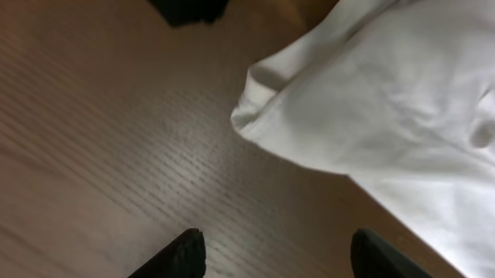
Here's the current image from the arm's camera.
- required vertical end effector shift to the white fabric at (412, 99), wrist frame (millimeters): 6 up
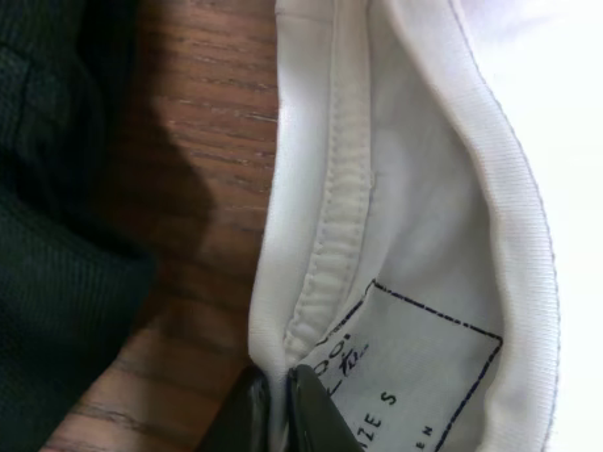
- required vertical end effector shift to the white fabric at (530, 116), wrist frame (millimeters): 54 up
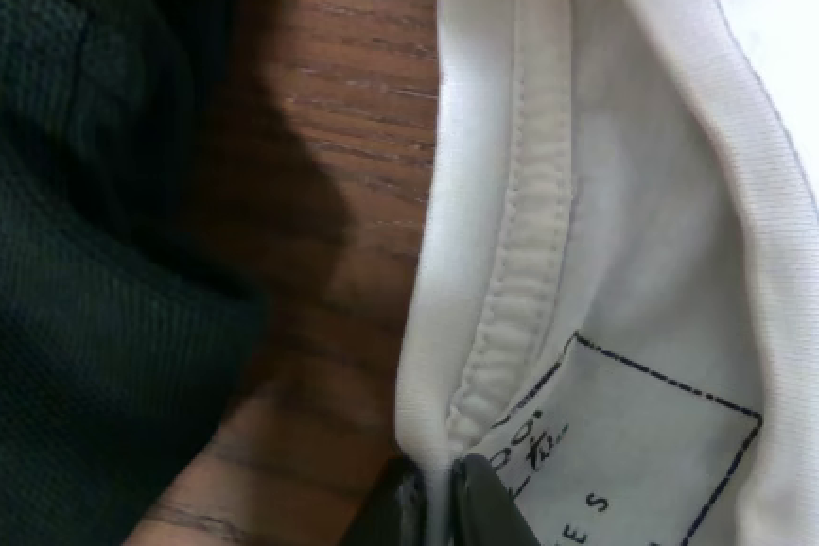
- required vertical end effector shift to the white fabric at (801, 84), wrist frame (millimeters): 56 up
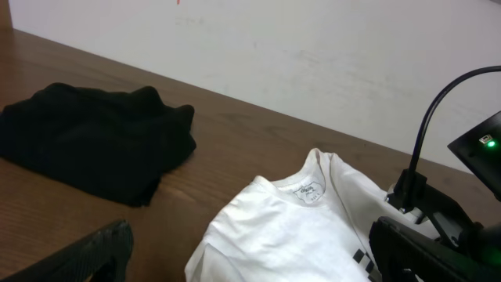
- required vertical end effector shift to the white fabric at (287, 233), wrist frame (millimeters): 160 down
